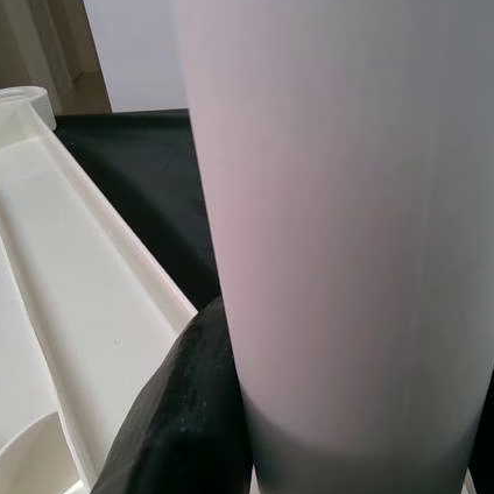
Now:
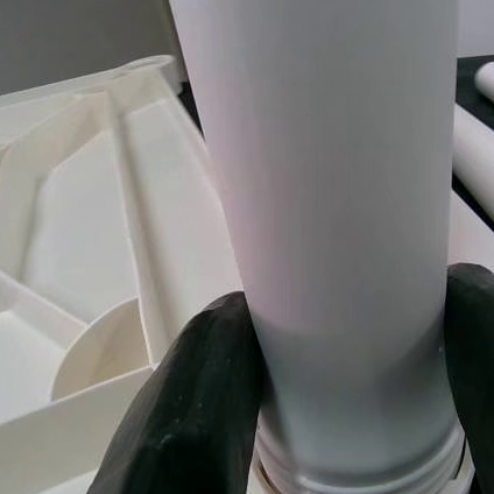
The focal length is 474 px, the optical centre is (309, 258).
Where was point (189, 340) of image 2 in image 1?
on the gripper
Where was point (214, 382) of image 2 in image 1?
on the gripper
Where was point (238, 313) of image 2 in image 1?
on the gripper
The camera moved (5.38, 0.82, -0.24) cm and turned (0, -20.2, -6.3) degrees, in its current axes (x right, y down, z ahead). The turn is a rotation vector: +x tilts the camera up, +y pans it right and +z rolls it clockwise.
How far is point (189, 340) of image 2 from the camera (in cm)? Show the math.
In image 1: it moves with the camera, so can't triangulate
Depth by eye ≈ 7.3 cm
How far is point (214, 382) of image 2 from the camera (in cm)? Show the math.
In image 1: it moves with the camera, so can't triangulate
Depth by eye ≈ 6.5 cm
